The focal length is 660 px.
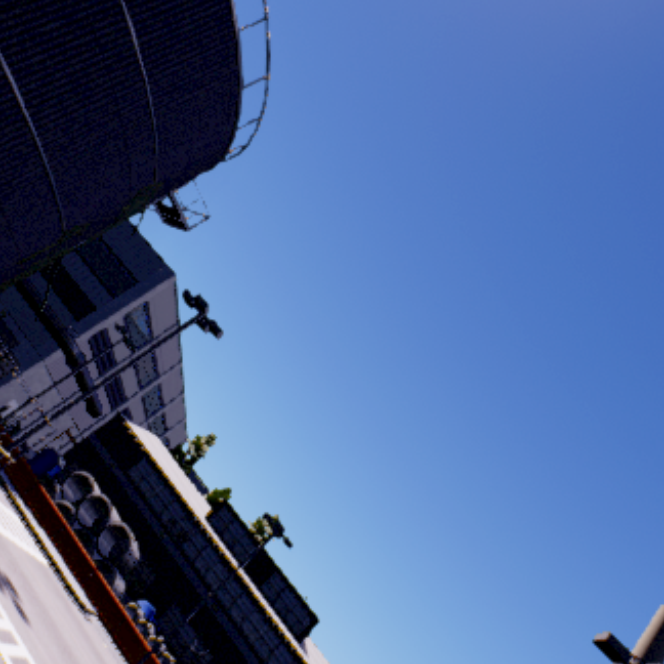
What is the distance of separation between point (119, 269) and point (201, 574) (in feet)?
70.6

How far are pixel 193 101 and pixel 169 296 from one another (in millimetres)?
32167

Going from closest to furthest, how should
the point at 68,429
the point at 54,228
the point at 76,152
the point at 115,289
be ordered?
the point at 76,152 < the point at 54,228 < the point at 115,289 < the point at 68,429

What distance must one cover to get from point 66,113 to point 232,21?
5196mm

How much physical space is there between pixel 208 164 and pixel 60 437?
39.3 m

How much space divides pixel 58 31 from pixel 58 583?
26.8m

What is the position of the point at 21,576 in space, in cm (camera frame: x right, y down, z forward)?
(-1031, 769, 2348)

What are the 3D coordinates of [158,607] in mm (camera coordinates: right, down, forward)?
(-11529, 17289, 47181)

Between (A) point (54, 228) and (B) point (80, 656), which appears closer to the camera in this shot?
(A) point (54, 228)

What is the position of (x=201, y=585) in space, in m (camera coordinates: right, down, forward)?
(-8.93, 16.24, 48.10)

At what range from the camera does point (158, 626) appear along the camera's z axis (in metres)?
46.8

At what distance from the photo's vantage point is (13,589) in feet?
67.6

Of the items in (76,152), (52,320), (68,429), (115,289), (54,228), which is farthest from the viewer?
(68,429)

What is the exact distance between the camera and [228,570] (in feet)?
160

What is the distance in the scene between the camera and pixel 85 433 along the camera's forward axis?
57153mm

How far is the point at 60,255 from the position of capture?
68.4ft

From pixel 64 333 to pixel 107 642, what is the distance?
682 inches

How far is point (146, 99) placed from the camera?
1660cm

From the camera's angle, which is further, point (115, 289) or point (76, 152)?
point (115, 289)

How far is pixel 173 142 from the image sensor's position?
18.7 m

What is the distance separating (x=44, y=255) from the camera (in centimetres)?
1964

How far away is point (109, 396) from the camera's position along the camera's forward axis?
182 ft

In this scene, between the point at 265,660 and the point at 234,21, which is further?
the point at 265,660
